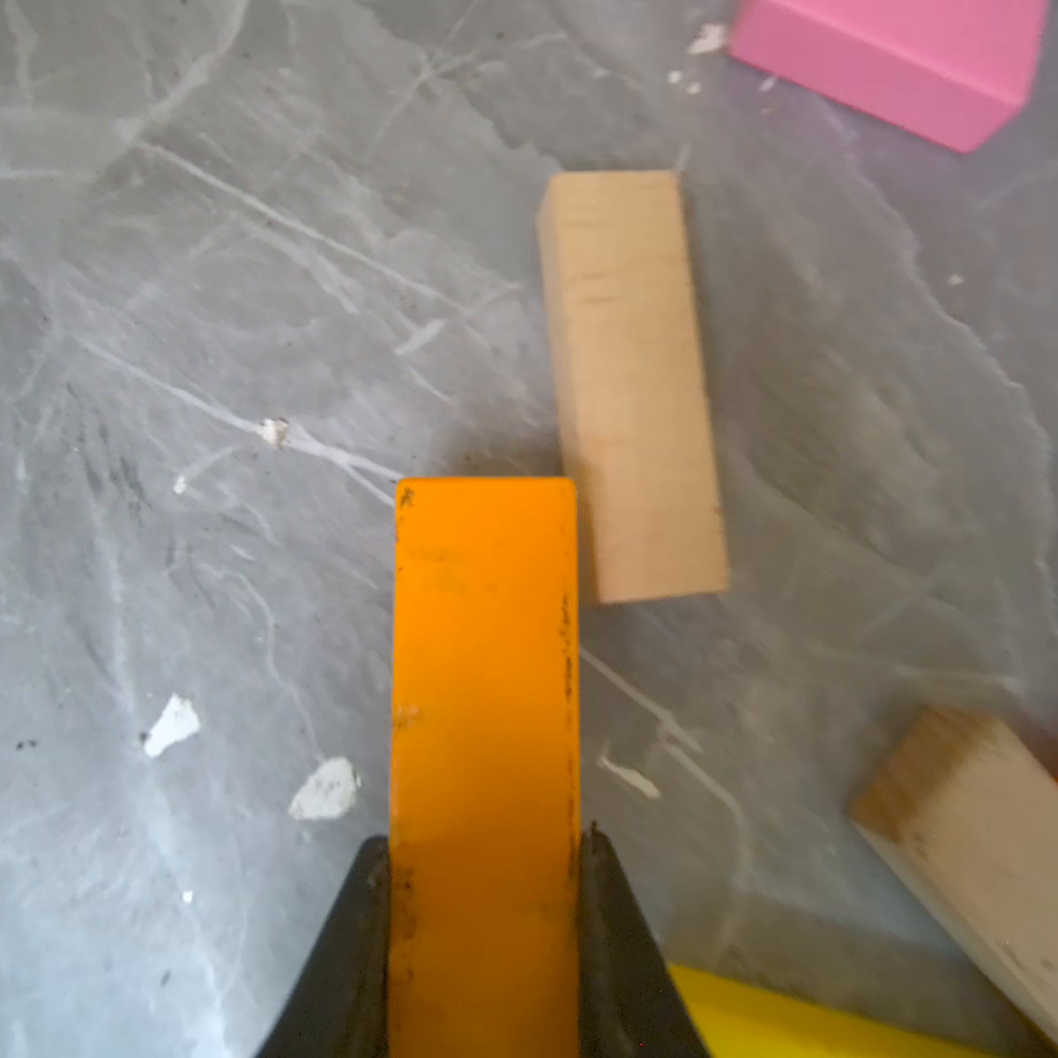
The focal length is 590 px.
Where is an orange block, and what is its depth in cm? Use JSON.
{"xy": [487, 534], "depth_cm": 8.7}
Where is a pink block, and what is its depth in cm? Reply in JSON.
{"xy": [934, 63], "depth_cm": 12.1}
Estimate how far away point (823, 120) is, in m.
0.13
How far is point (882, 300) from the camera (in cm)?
13.1
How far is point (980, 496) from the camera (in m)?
0.13
